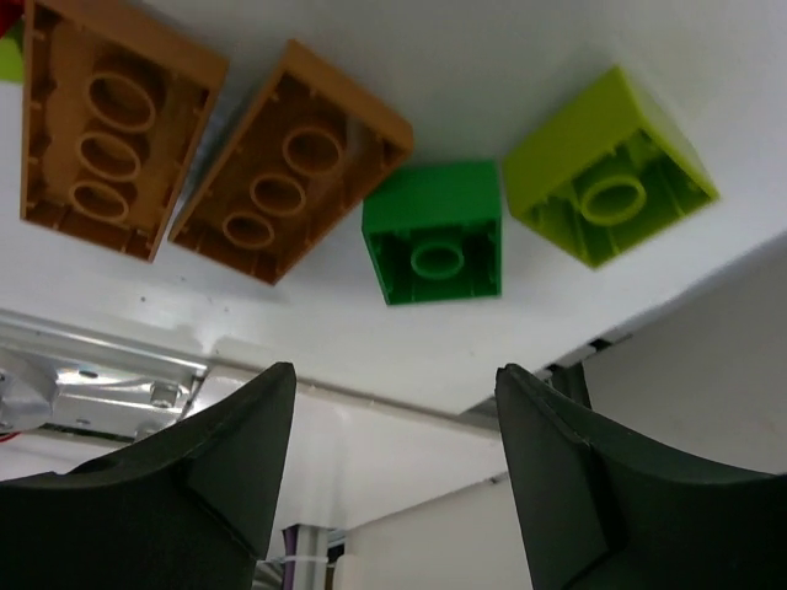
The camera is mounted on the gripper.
gripper to the green brick @ (608,175): go left or go right? -> Right
Estimate the camera's range to the green brick @ (608,175). -> 97 millimetres
